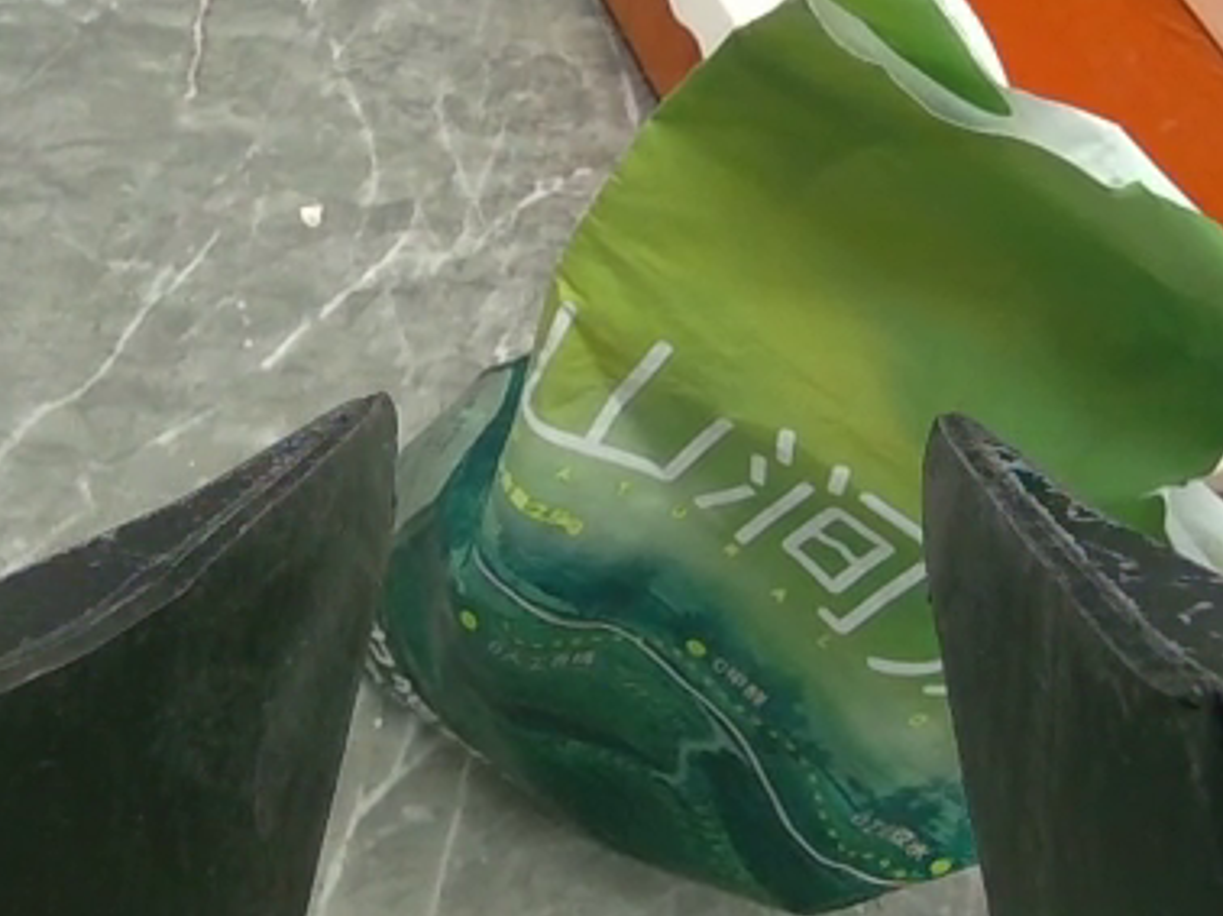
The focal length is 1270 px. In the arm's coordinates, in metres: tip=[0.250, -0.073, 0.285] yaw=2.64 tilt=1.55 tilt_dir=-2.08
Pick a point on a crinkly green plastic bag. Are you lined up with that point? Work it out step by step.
Crinkly green plastic bag: pixel (658, 580)
Where the gripper would land if lowered vertically: (278, 907)
Offset right in the picture ≈ 0.049 m
Offset up in the picture ≈ 0.044 m
Picture right, in the arm's axes = (cos(yaw), sin(yaw)) = (cos(2.64), sin(2.64)) = (-0.877, 0.481)
Picture up, in the arm's axes = (-sin(yaw), cos(yaw)) = (-0.481, -0.877)
Move = offset right × picture right + offset up × picture up = 0.049 × (-0.877, 0.481) + 0.044 × (-0.481, -0.877) = (-0.064, -0.015) m
Goal = tip + move = (0.250, -0.073) + (-0.064, -0.015) = (0.186, -0.088) m
Distance to move = √((-0.064)² + (-0.015)²) = 0.066 m
Lined up (within 0.02 m)? 0.066 ≥ 0.02, so no
